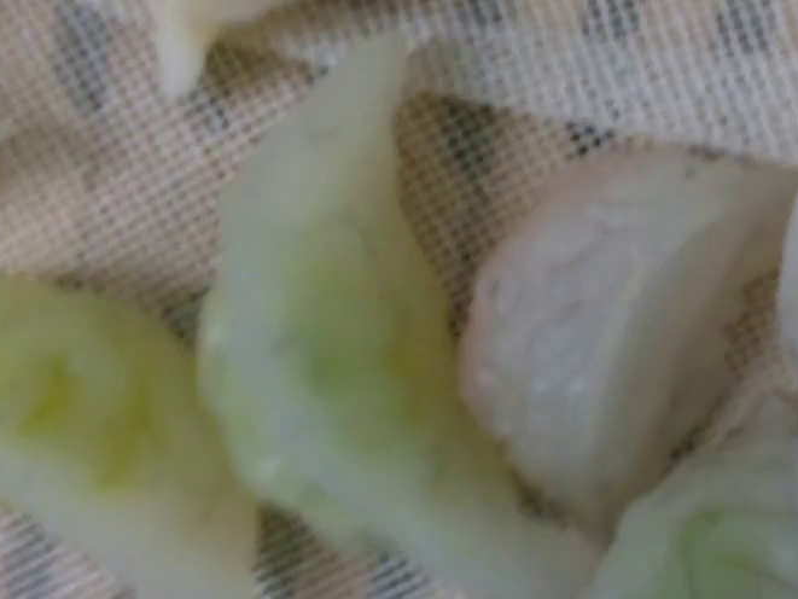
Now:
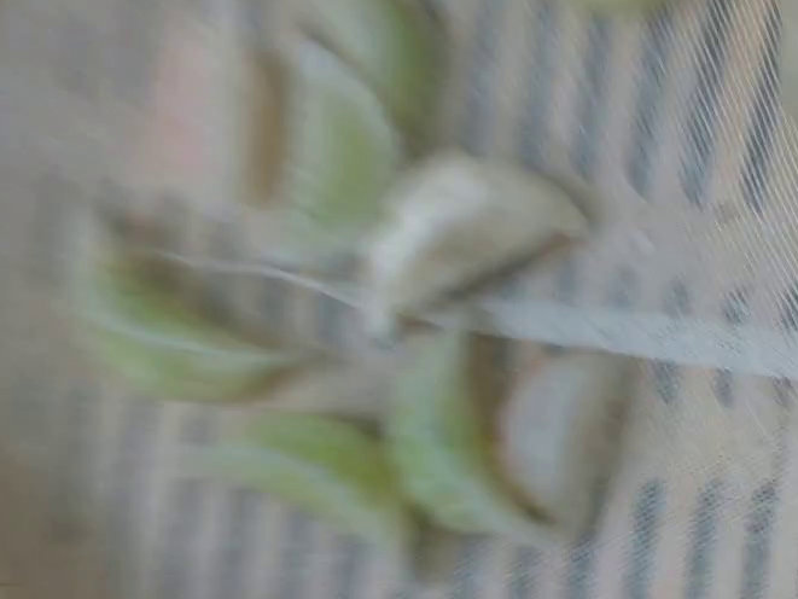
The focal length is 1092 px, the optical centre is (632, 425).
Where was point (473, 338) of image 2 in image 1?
[407, 108]
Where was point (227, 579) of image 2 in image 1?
out of view
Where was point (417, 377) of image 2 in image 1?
[276, 197]
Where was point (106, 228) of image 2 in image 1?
out of view
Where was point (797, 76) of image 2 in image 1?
out of view
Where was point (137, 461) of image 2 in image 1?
out of view
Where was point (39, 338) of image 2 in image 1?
out of view
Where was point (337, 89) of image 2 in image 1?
out of view
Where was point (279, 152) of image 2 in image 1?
out of view
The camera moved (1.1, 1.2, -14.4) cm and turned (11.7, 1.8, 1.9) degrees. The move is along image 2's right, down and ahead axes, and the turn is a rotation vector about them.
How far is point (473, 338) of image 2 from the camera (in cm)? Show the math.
In image 1: (407, 108)
Lens distortion: small
Corrected for the turn = (407, 108) rotated by (-11.7, -1.8, -1.9) degrees = (373, 346)
Disparity in x = 373 − 473 = -100 px
Pixels from centre = 373 − 632 = -259 px
Depth = (focal length × move right − pixels from centre × move ahead) ÷ disparity = (1092 × 1.1 − (-259) × (-14.4)) ÷ (-100) = (1201.2 − 3729.6) ÷ (-100) = -2528.4 ÷ (-100) = 25.3 cm
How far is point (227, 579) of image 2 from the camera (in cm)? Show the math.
In image 1: out of view, so can't triangulate
Depth by eye ≈ 26.2 cm
